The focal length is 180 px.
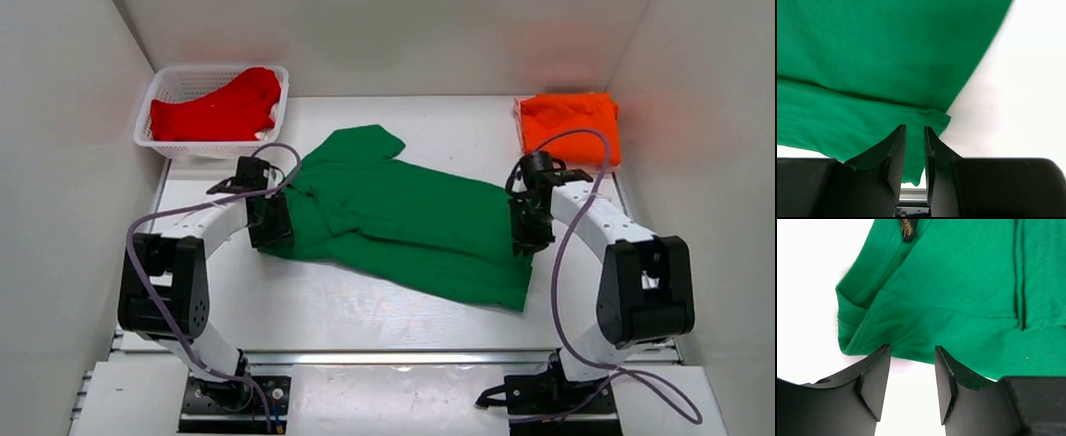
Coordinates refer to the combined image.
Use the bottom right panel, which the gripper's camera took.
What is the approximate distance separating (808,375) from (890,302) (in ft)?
0.363

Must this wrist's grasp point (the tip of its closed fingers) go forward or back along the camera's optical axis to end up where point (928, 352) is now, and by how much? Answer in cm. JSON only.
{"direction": "forward", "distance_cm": 2.5}

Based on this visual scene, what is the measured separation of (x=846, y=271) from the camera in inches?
5.10

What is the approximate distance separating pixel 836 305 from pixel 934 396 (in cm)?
15.1

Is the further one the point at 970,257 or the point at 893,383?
the point at 893,383

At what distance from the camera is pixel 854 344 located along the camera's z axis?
0.141m

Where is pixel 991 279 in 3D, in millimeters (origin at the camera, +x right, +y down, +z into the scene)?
(63, -43, 152)

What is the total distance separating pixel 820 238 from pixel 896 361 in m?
0.120

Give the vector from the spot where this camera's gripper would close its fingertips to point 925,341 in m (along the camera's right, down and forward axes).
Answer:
(0.012, -0.005, 0.018)

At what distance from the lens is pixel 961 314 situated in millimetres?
162

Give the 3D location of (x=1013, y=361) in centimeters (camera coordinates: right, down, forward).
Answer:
(10.9, 3.8, 20.2)

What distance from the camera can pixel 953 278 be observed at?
14.6cm

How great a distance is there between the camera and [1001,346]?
0.191 meters

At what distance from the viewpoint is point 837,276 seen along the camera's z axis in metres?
0.130

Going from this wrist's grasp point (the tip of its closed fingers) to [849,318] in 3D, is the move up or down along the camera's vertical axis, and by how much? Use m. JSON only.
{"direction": "up", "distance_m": 0.025}

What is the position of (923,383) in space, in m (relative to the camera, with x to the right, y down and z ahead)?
(0.006, 0.062, 0.202)

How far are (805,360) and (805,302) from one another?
5.8 centimetres

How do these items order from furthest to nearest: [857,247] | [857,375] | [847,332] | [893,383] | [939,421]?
[939,421] > [893,383] > [847,332] > [857,247] > [857,375]

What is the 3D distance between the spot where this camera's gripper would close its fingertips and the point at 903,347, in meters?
0.019

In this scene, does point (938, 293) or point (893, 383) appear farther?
point (893, 383)

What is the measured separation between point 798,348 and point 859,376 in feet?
0.347

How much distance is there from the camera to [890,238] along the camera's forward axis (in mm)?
122

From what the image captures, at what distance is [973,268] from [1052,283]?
7.9cm

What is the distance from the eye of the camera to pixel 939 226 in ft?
0.407

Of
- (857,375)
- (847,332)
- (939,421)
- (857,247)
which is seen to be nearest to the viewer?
(857,375)

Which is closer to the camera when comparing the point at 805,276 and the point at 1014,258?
the point at 805,276

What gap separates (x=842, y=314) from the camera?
14.1cm
